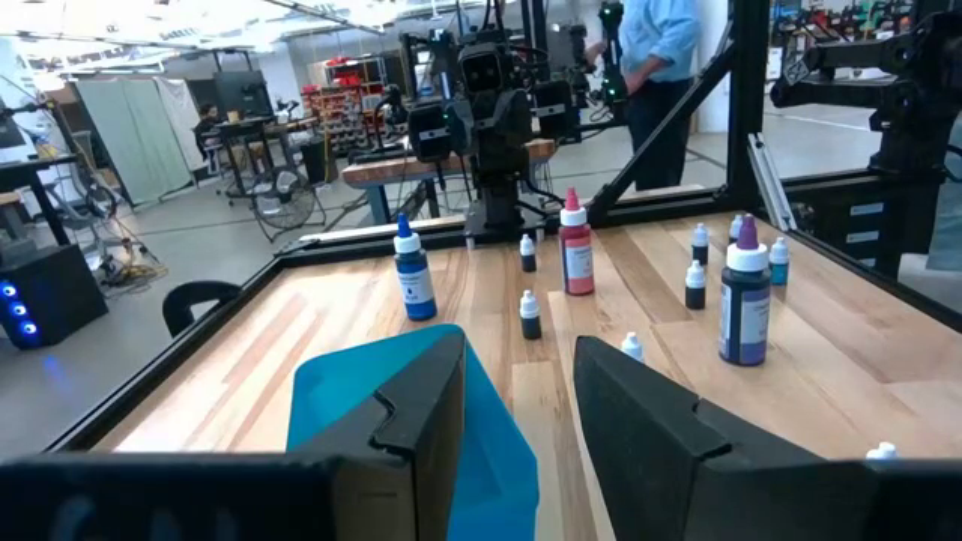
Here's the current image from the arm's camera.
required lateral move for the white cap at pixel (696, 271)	right
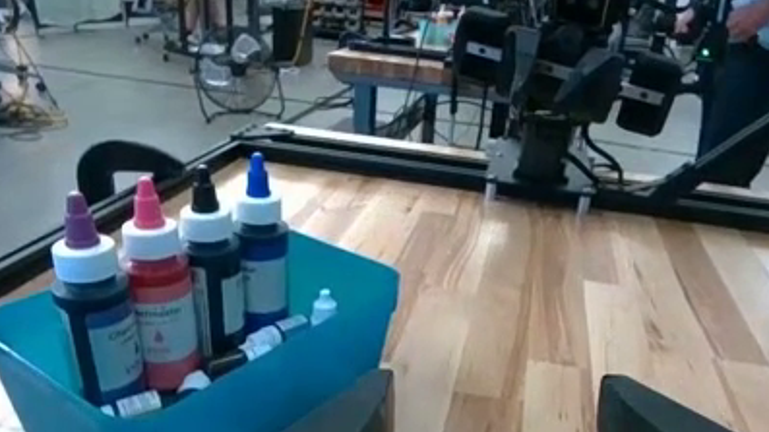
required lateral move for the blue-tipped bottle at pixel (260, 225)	left
